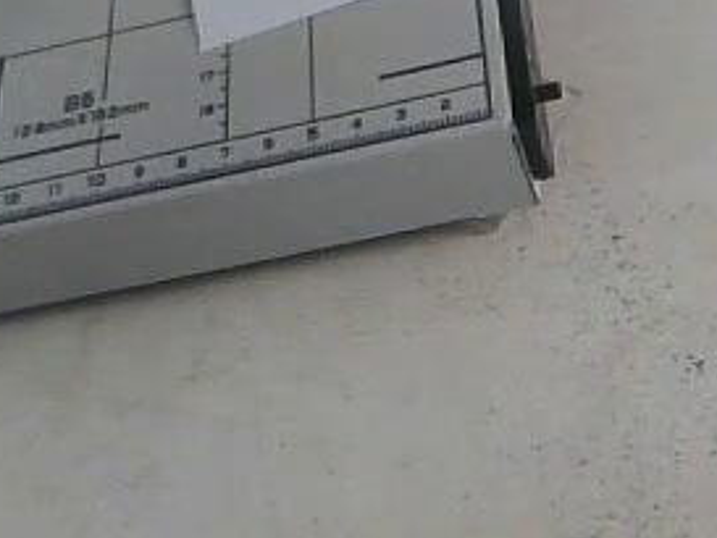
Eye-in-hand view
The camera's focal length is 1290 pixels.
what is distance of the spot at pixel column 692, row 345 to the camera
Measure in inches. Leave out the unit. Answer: 10.8
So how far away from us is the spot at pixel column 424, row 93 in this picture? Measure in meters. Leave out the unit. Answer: 0.285
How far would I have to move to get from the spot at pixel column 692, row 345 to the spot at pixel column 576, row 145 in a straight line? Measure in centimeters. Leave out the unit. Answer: 6.3
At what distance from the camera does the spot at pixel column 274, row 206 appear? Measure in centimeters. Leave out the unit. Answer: 29.7
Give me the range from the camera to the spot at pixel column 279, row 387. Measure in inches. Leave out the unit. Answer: 12.0
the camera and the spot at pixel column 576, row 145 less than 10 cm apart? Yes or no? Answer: no
